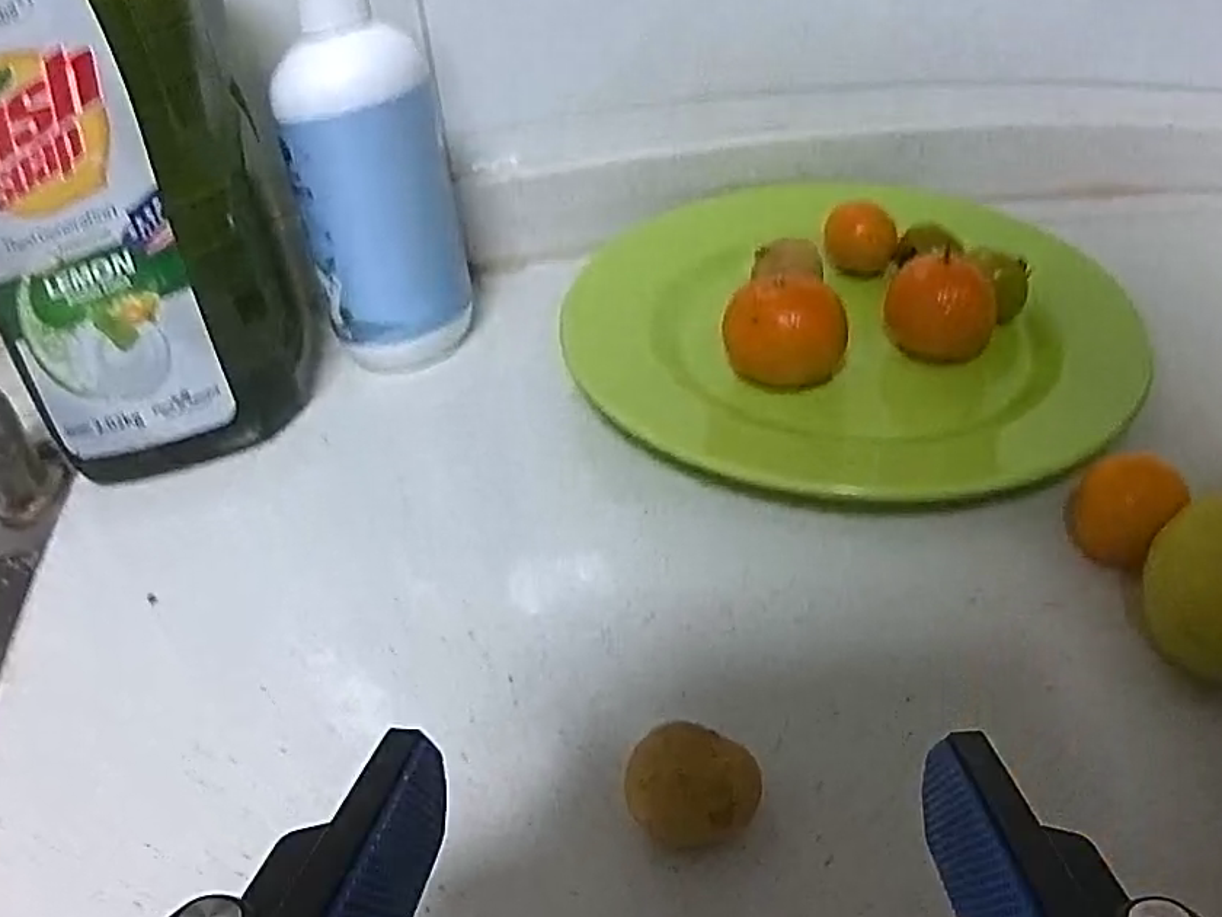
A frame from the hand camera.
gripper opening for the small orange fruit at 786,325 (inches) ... 1.7
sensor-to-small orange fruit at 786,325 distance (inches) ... 11.4
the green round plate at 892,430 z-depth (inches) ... 11.3
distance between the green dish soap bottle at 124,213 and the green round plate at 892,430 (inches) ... 10.4
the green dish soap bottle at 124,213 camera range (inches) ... 9.3
